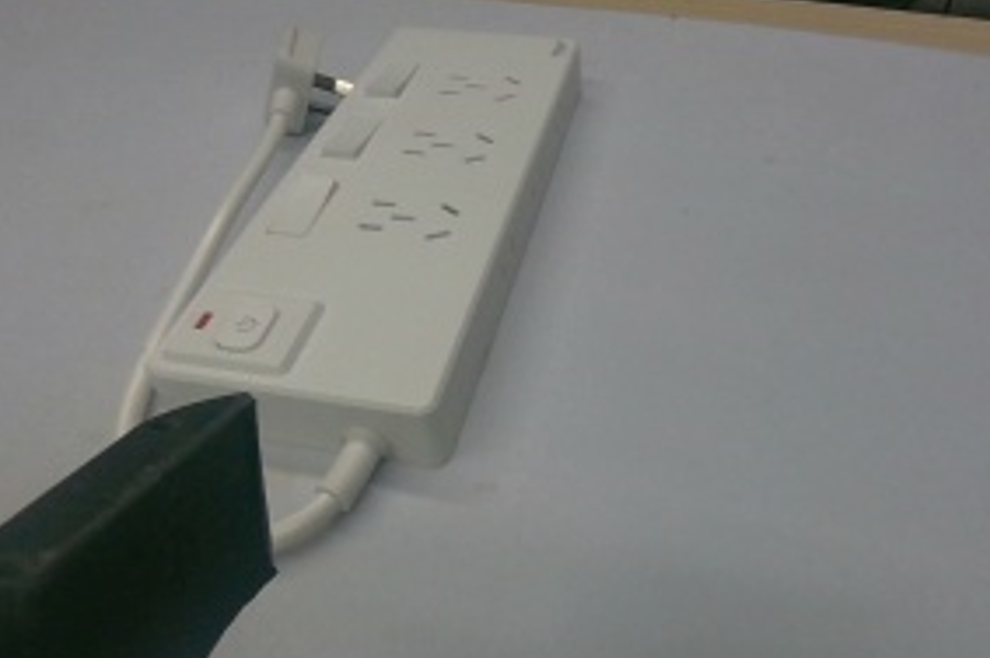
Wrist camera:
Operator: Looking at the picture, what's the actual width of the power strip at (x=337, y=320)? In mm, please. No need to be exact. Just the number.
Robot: 90
